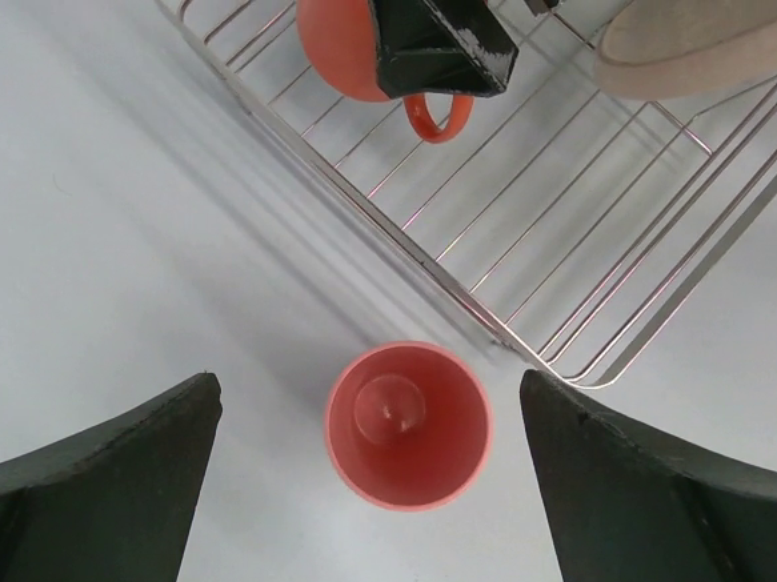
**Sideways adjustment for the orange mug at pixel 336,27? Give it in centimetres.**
Probably 1.6 centimetres left.

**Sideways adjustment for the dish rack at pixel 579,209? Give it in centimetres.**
Probably 14.5 centimetres right.

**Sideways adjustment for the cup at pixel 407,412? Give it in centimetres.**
Probably 2.3 centimetres right.

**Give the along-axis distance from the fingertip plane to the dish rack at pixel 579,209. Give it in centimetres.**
About 21.0 centimetres, forward only.

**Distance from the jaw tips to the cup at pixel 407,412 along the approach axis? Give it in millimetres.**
Around 90 millimetres forward.

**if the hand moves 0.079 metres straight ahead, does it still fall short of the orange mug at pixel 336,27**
yep

